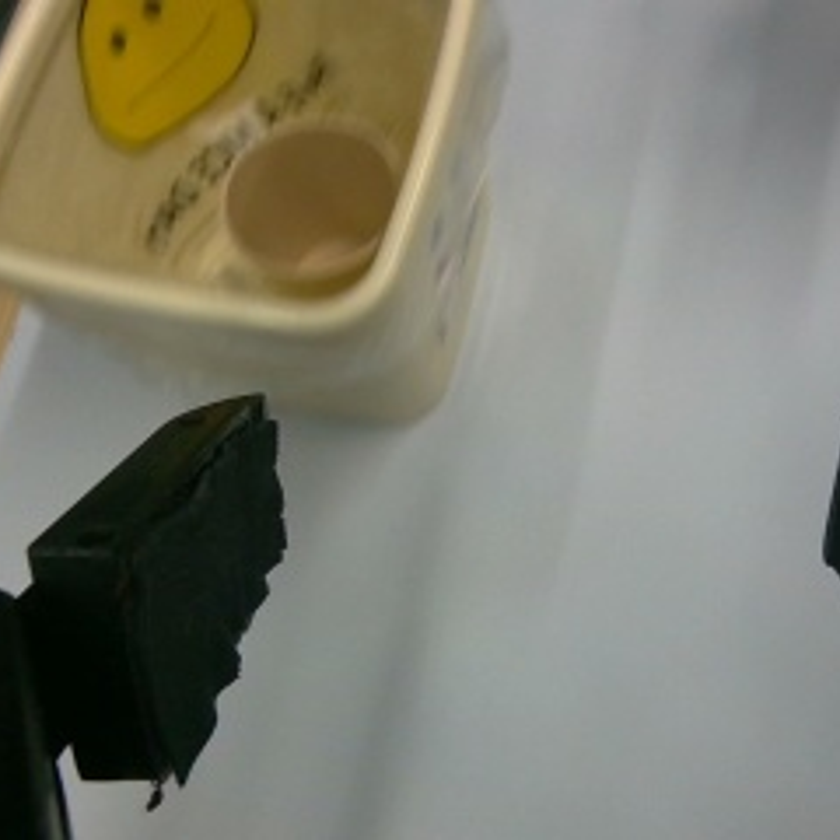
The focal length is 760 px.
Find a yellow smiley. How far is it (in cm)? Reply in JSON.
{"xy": [162, 61], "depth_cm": 32.1}
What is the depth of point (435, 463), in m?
0.37
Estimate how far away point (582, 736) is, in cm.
32.9
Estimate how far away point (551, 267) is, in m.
0.39
